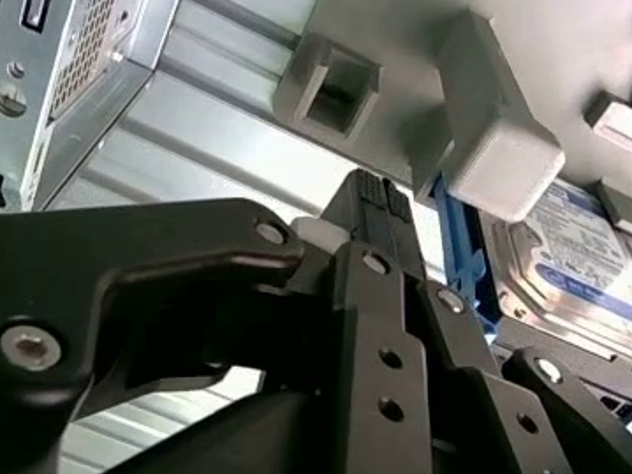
Q1. How much larger is the depth of the spot at pixel (451, 242) than that of the spot at pixel (347, 272)?
1. 164 mm
2. 359 mm
3. 75 mm
A1. 1

Q2. Please report the distance between the lens and the chunky grey post at (497, 136).
1. 79 mm
2. 129 mm
3. 209 mm
A2. 3

Q3. what depth is the spot at pixel (213, 439) at
1. 111 mm
2. 55 mm
3. 158 mm
4. 78 mm
A3. 4

Q4. how far is the spot at pixel (347, 272) from the chunky grey post at (497, 136) in real life
1. 110 mm
2. 70 mm
3. 175 mm
A4. 1

Q5. The disk at (592, 259) is how far from the camera?
1. 1300 mm
2. 292 mm
3. 791 mm
4. 481 mm
A5. 2

Q6. What depth would a depth sensor at the camera report for the spot at pixel (543, 182)?
1. 50 mm
2. 104 mm
3. 446 mm
4. 215 mm
A6. 4

Q7. What is the distance between the camera and the spot at pixel (342, 0)?
1. 606 mm
2. 96 mm
3. 328 mm
4. 178 mm
A7. 3

